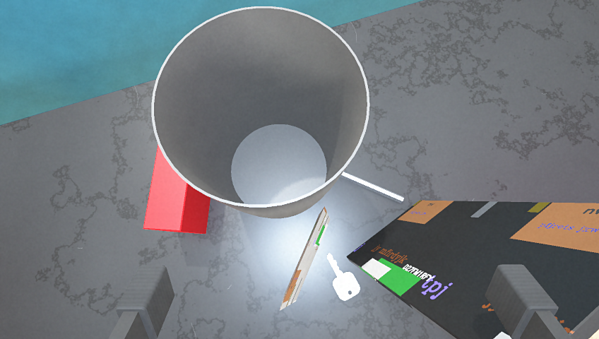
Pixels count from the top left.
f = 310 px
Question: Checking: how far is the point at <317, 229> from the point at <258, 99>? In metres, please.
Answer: 0.133

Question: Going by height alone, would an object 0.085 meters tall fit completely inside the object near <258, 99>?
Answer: Yes

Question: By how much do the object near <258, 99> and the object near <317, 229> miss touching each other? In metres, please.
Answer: 0.007

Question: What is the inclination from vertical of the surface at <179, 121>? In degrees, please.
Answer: 1

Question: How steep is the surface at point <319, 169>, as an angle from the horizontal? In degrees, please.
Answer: 0

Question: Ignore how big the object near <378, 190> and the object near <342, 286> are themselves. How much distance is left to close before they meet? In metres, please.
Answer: 0.078

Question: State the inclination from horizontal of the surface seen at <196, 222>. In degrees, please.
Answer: 90

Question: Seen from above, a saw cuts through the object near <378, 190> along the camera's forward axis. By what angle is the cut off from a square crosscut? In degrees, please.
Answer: 24

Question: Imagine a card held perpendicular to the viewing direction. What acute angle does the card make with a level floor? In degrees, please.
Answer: 13

